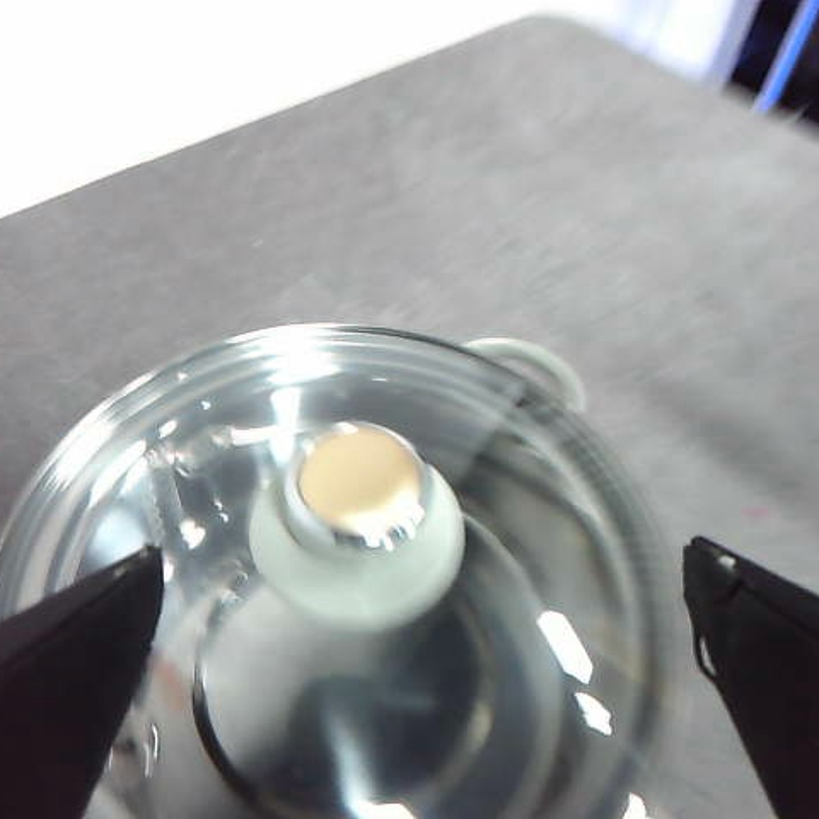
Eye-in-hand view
In order to align with the lid, should the arm translate left or right?
Relative to my fingers, the lid is on my right.

Along the gripper's pointing direction, would the lid lie beyond a 0.4 meters advance? Answer yes or no.
No.

How far should the fingers shift up or down, in the wrist frame, to be in line with the lid in metres?
The vertical component of the lid's offset from the gripper axis, in the wrist image, is 0.162 meters down.

